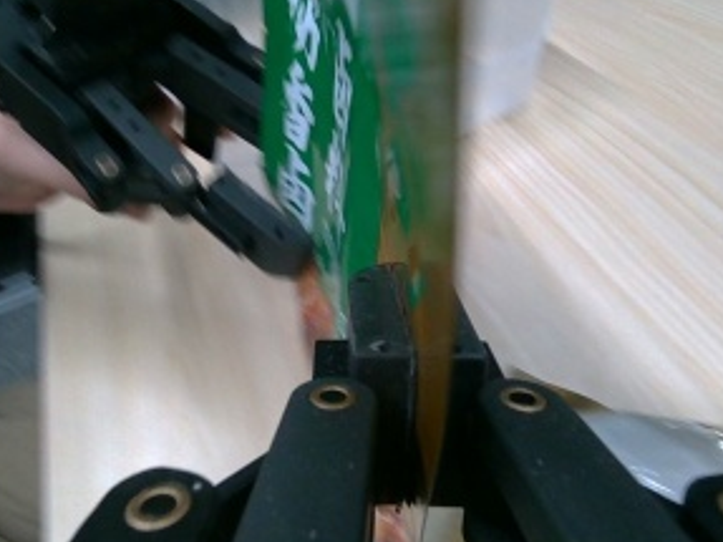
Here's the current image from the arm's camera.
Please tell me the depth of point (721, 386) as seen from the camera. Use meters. approximately 0.235 meters
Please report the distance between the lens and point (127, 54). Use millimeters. approximately 191 millimeters
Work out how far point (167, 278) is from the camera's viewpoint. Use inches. approximately 12.7 inches
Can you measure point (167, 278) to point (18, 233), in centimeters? approximately 104.1 centimeters
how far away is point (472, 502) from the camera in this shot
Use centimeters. approximately 7.6 centimeters
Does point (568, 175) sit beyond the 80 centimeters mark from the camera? no
